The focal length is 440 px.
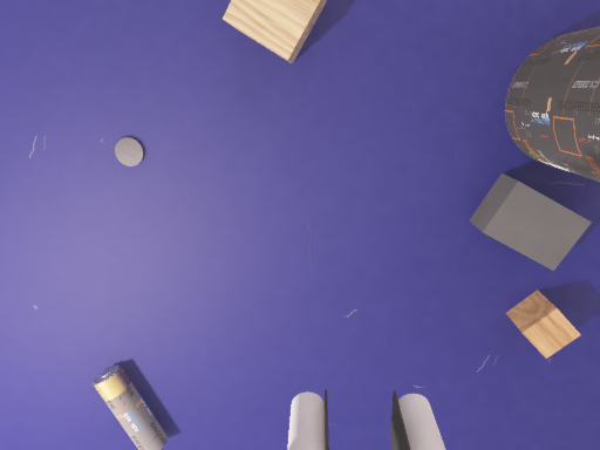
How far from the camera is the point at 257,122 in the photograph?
10.55 inches

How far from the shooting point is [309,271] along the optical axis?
0.296m

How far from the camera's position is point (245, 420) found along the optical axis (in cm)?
33.6

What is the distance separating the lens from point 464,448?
33.5cm

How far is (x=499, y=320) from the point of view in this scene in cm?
30.1

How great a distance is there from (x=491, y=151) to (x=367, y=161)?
0.248ft

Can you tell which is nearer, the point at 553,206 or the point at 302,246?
the point at 553,206

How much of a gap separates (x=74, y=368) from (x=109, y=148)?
0.172 m

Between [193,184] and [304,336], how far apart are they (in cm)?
13.1

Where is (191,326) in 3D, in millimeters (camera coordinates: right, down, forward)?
(-78, 73, 313)

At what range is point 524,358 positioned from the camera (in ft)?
1.014

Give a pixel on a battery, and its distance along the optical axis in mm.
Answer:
[130, 409], 315 mm

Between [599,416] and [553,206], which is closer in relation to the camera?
[553,206]

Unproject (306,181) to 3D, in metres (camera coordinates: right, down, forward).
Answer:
(0.004, -0.028, 0.278)

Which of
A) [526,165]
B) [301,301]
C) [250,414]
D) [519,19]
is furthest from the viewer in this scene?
[250,414]

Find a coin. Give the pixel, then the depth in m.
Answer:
(129, 151), 0.275 m

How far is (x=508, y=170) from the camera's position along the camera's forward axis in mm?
270

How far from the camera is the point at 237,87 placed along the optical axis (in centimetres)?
26.2

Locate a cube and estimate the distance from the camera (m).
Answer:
(543, 324), 0.272 m

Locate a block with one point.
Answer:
[529, 222]

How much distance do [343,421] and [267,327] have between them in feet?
0.319
